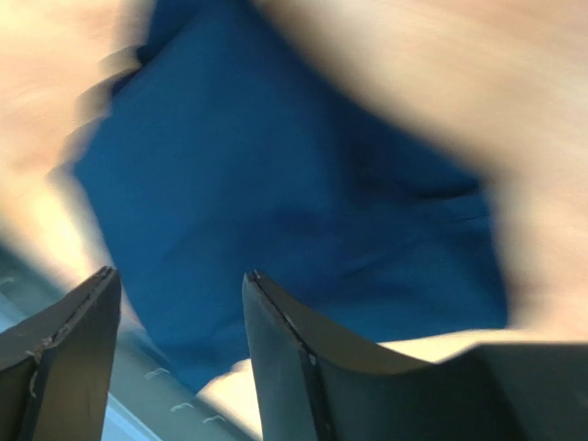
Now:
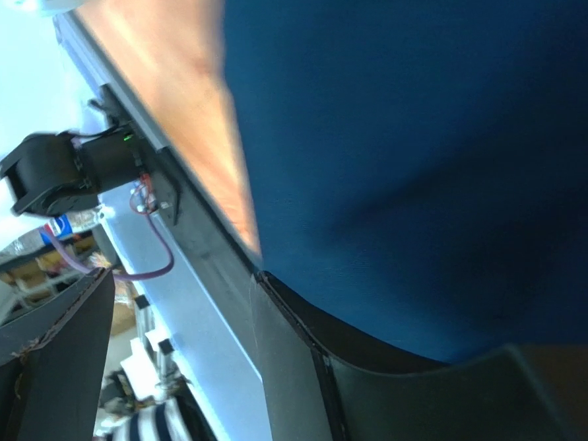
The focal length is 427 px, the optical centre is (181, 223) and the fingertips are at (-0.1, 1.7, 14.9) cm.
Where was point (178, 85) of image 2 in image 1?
[13, 174]
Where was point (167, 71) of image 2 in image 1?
[1, 162]
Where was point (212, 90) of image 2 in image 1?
[49, 177]
